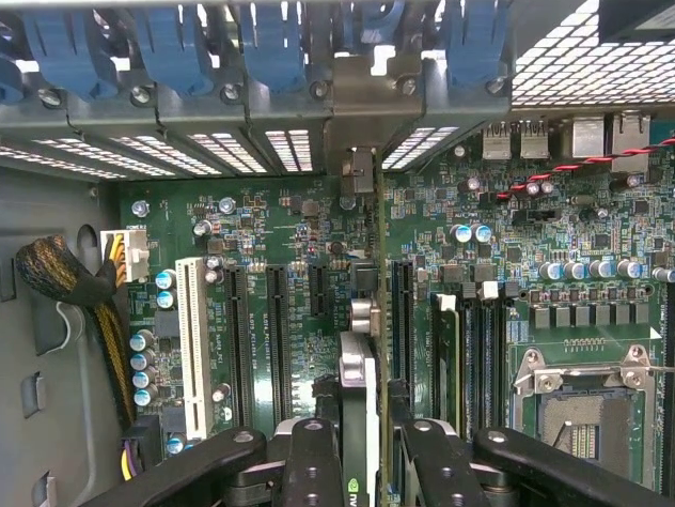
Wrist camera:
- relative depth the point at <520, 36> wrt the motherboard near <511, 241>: -4.3 inches.
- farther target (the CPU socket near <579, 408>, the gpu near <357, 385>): The CPU socket.
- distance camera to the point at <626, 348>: 8.5 inches.
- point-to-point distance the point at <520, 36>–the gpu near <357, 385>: 4.0 inches.
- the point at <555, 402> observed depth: 8.4 inches.
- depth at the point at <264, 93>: 3.7 inches.
